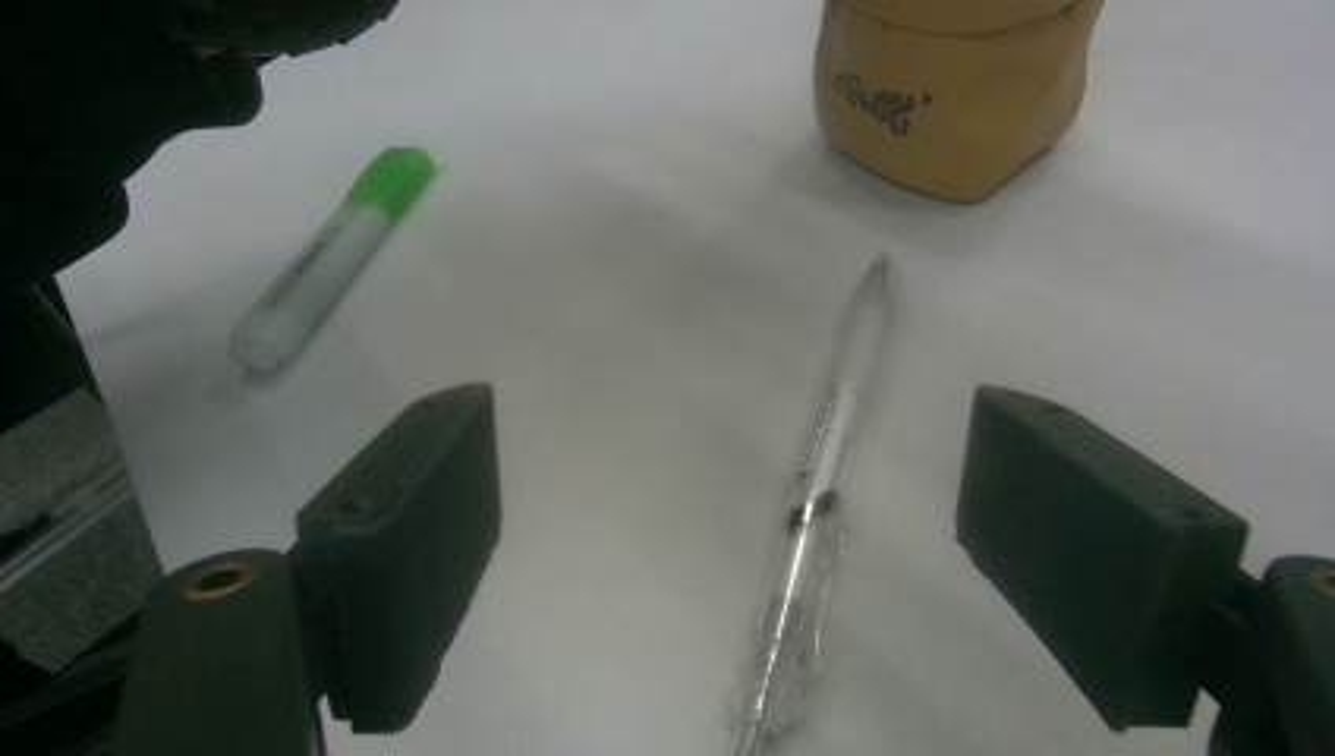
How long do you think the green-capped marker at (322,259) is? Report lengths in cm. 12.2 cm
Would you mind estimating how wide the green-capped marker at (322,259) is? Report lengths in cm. 2.4 cm
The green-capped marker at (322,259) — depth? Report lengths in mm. 267 mm
